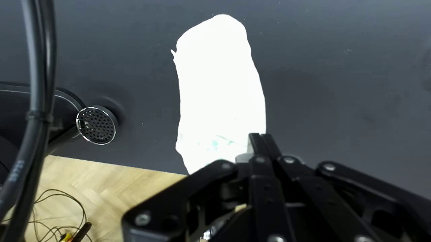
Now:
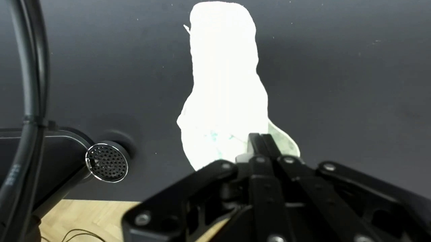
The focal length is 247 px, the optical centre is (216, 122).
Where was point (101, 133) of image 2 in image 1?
[92, 97]
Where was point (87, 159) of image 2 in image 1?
[77, 120]
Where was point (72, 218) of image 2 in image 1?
[50, 179]
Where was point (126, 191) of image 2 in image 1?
[111, 154]
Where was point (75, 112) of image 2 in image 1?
[71, 74]
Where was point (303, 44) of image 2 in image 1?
[287, 42]
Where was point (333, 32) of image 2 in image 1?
[314, 35]
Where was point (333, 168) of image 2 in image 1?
on the gripper
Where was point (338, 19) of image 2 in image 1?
[319, 24]
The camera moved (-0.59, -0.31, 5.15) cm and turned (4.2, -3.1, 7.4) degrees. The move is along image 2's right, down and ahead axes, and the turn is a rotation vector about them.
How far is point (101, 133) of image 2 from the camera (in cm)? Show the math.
Same point in image 1: (92, 97)
Lens distortion: small
Without the rotation = (92, 97) rotated by (-4.2, 3.1, -7.4) degrees = (108, 130)
Disparity in x = 108 - 101 = 7 px, too small to triangulate
Depth by eye ≈ 51.2 cm
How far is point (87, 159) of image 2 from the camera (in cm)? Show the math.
Same point in image 1: (77, 120)
Lens distortion: small
Without the rotation = (77, 120) rotated by (-4.2, 3.1, -7.4) degrees = (95, 155)
Disparity in x = 95 - 87 = 8 px, too small to triangulate
Depth by eye ≈ 50.5 cm
